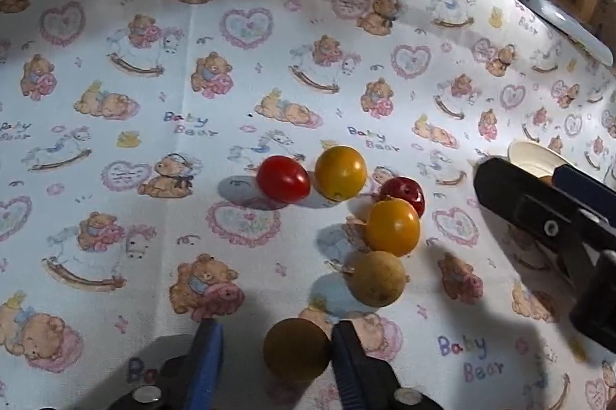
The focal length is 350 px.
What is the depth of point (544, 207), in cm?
8.5
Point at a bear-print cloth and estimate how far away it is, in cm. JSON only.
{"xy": [60, 242], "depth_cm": 14.2}
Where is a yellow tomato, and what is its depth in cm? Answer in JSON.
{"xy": [339, 172], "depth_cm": 17.6}
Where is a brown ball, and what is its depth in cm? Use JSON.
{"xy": [295, 347], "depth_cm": 11.0}
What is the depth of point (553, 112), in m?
0.284
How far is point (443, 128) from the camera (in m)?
0.276
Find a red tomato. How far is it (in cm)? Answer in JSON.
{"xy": [282, 180], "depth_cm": 17.1}
